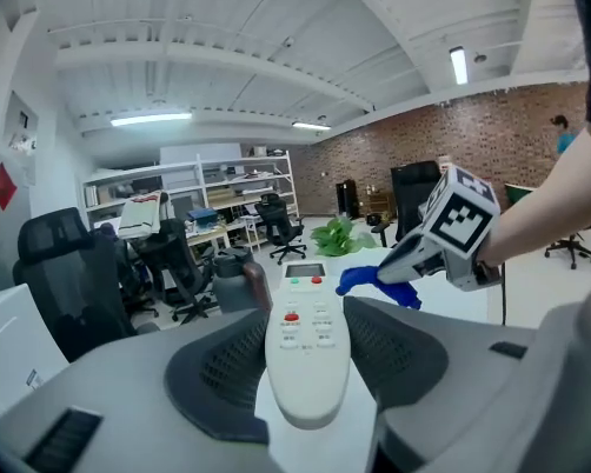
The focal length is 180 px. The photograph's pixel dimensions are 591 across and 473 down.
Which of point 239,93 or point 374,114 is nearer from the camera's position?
point 239,93

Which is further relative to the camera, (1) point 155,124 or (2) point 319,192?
(2) point 319,192

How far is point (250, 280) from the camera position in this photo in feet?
1.23

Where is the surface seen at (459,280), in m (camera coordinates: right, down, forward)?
(0.201, 0.061, 0.171)

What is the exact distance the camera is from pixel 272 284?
2.22 metres

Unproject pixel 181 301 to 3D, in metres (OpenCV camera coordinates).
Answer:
(-0.921, 0.550, 1.311)

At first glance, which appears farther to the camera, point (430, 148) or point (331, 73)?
point (430, 148)

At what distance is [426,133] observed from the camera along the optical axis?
2895mm

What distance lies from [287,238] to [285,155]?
2.13 m

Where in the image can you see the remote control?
(306, 340)

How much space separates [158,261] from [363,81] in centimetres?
403.9

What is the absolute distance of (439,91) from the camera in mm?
2264

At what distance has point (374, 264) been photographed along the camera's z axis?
0.67 metres

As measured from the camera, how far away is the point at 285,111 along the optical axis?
3.39 metres

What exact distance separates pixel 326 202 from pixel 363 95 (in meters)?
3.29

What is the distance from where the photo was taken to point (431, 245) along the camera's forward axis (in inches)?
7.09

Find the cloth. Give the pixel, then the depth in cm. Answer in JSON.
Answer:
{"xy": [377, 281], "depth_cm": 27.1}

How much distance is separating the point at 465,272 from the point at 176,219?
1521 mm

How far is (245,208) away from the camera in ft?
11.11
